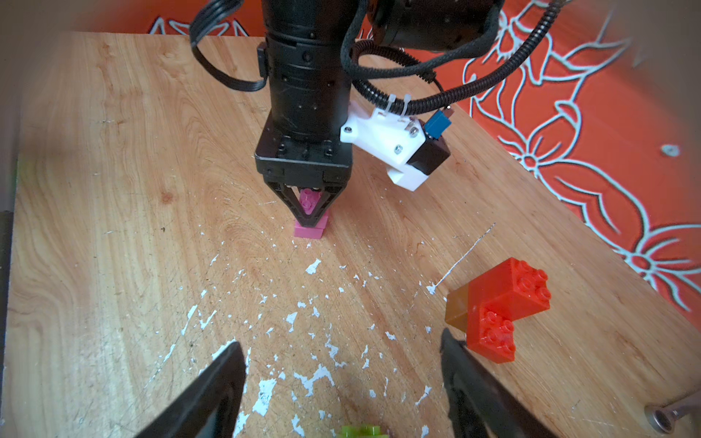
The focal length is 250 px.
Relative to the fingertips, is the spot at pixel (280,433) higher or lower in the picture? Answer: The spot at pixel (280,433) is lower in the picture.
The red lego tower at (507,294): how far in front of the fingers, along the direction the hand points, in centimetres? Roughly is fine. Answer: 9 centimetres more.
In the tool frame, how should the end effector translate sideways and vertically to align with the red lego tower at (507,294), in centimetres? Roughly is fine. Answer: It's 13 centimetres to the right and 6 centimetres down in the gripper's frame.
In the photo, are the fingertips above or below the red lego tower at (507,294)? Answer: The fingertips appear below the red lego tower at (507,294) in the photo.
